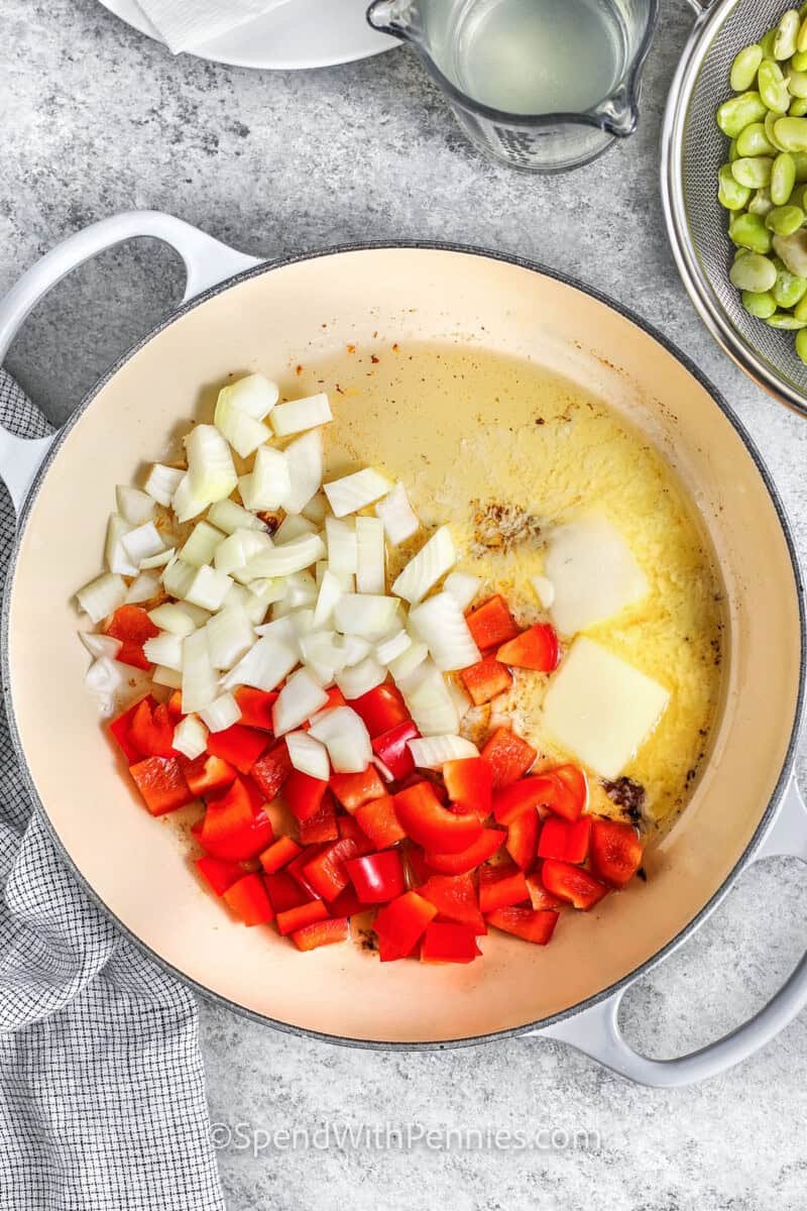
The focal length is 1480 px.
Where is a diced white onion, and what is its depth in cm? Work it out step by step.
Location: (304, 470)
Endpoints: (297, 513), (311, 429)
Span in pixels = √((311 - 297)² + (513 - 429)²) = 85 px
True span ≈ 2.9 cm
Distance from the camera = focal length · true span / span in pixels = 1480 · 2.9 / 85 = 50.5 cm
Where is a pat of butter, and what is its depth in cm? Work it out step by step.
Location: (601, 707)
Endpoints: (577, 638), (622, 769)
Span in pixels = √((622 - 577)² + (769 - 638)²) = 139 px
True span ≈ 4.7 cm
Distance from the camera = focal length · true span / span in pixels = 1480 · 4.7 / 139 = 50.0 cm
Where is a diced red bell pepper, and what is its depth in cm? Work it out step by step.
Location: (435, 821)
Endpoints: (393, 795), (471, 844)
Span in pixels = √((471 - 393)² + (844 - 795)²) = 92 px
True span ≈ 3.0 cm
Distance from the camera = focal length · true span / span in pixels = 1480 · 3.0 / 92 = 48.3 cm
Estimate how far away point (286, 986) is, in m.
0.512
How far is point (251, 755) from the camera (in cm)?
50.1
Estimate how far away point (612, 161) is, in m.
0.497
